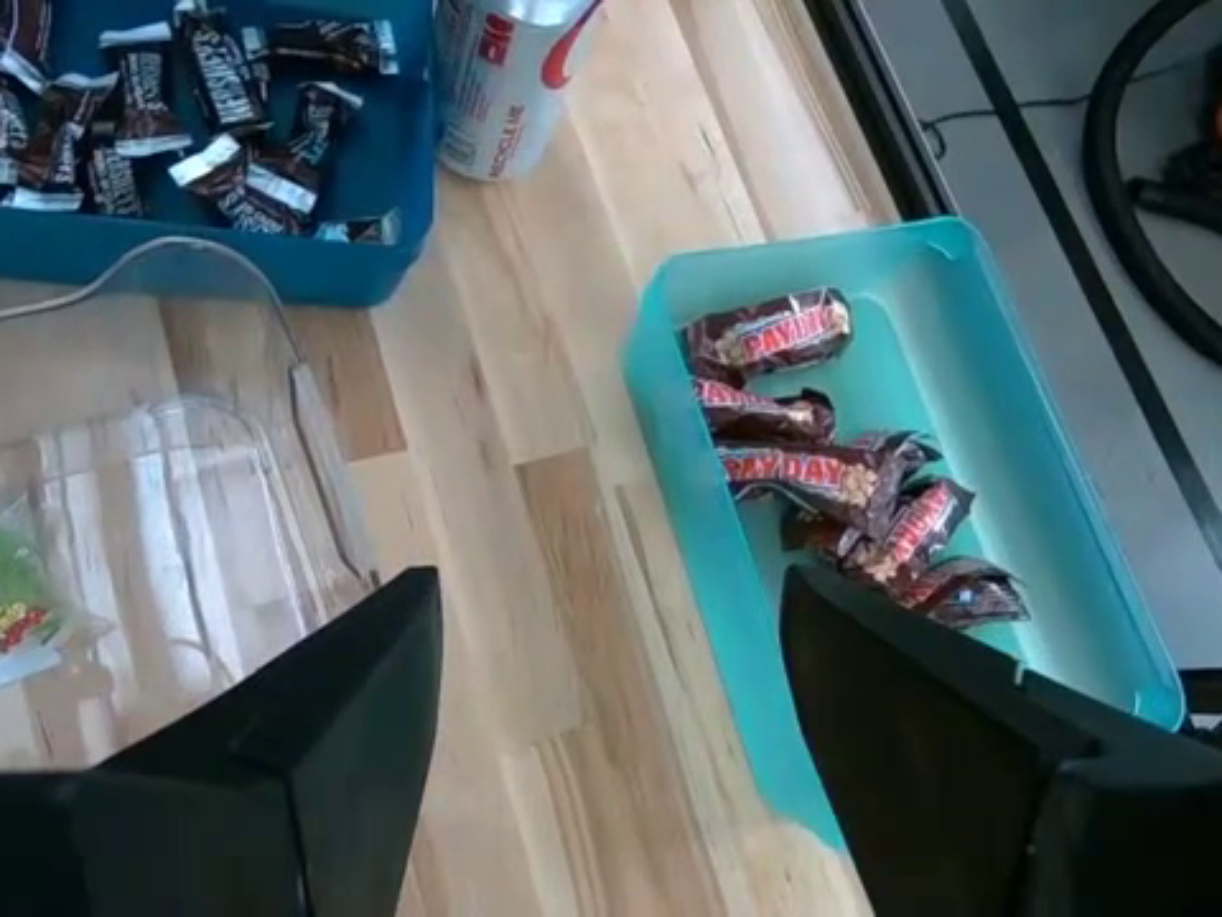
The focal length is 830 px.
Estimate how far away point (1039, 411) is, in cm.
40.0
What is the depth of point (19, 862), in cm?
3.6
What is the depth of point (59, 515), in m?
0.324
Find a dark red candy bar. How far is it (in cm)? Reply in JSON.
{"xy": [775, 334], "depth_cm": 40.0}
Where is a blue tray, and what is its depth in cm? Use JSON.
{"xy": [933, 373], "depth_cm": 44.1}
